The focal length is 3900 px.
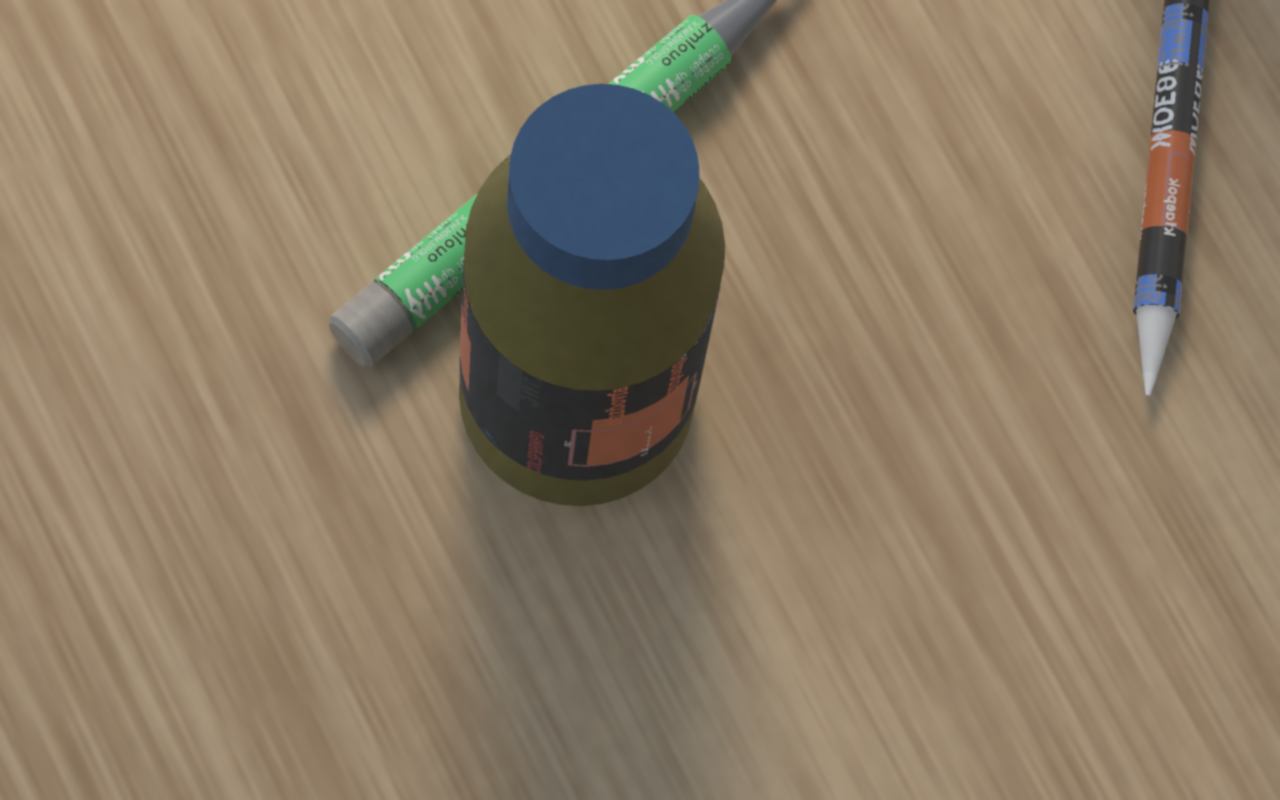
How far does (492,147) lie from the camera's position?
0.726 metres

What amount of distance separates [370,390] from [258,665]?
0.055 m

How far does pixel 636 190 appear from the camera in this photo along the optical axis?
0.611 meters

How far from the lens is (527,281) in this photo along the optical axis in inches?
24.62

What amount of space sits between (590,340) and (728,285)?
0.306 feet

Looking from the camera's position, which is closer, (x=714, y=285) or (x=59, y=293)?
(x=714, y=285)

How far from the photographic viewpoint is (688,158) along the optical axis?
613 mm

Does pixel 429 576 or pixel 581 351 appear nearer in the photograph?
pixel 581 351

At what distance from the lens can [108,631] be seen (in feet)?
2.265

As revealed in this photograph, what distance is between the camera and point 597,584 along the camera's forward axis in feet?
2.292

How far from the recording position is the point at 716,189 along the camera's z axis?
725mm

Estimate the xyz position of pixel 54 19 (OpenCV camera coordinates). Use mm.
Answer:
(-110, -71, 729)

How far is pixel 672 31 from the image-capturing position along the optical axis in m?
0.726

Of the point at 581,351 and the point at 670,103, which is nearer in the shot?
the point at 581,351

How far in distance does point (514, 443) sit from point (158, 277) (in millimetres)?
80

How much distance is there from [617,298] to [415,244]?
10.4 centimetres

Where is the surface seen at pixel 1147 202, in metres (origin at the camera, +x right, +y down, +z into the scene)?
(0.094, -0.037, 0.723)
